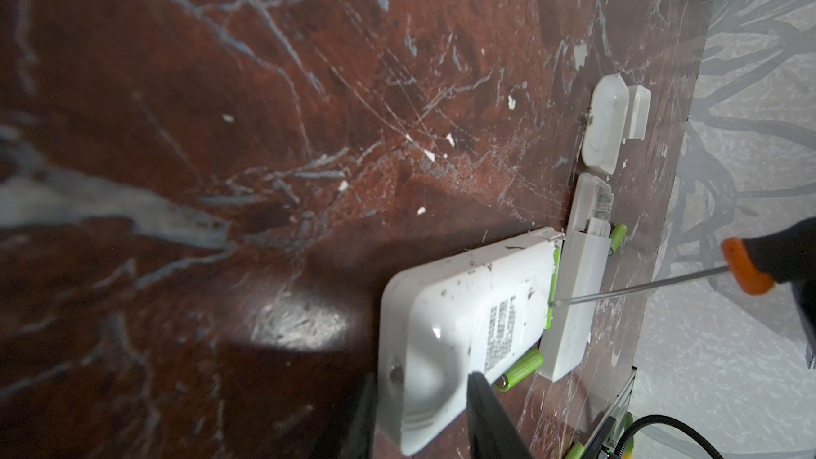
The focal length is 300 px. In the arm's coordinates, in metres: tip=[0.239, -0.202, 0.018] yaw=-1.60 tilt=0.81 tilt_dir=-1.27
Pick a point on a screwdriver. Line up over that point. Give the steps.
Screwdriver: at (748, 267)
Going straight down, the gripper lands at: (416, 392)
Offset right in the image ≈ 0.091 m
Offset up in the image ≈ 0.033 m
Image right, in the arm's axes = (cos(yaw), sin(yaw)) = (cos(-1.60), sin(-1.60)) = (-0.029, -1.000)
Image up, in the arm's axes = (-sin(yaw), cos(yaw)) = (1.000, -0.029)
Move = offset right * image right + offset up * image up = 0.091 * (-0.029, -1.000) + 0.033 * (1.000, -0.029) = (0.030, -0.092) m
New position = tip + move = (0.239, -0.202) + (0.030, -0.092) = (0.269, -0.294) m
Length of the move = sqrt(0.030^2 + (-0.092)^2) = 0.097 m
Lined up before the move (within 0.02 m)? 0.097 >= 0.02, so no
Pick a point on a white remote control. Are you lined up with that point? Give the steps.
White remote control: at (455, 323)
Going straight down, the gripper lands at: (416, 392)
Offset right in the image ≈ 0.009 m
Offset up in the image ≈ 0.022 m
Image right, in the arm's axes = (cos(yaw), sin(yaw)) = (cos(-1.60), sin(-1.60)) = (-0.029, -1.000)
Image up, in the arm's axes = (-sin(yaw), cos(yaw)) = (1.000, -0.029)
Move = offset right * image right + offset up * image up = 0.009 * (-0.029, -1.000) + 0.022 * (1.000, -0.029) = (0.022, -0.010) m
New position = tip + move = (0.239, -0.202) + (0.022, -0.010) = (0.261, -0.212) m
Length of the move = sqrt(0.022^2 + (-0.010)^2) = 0.024 m
Lined up (within 0.02 m)? 0.024 >= 0.02, so no
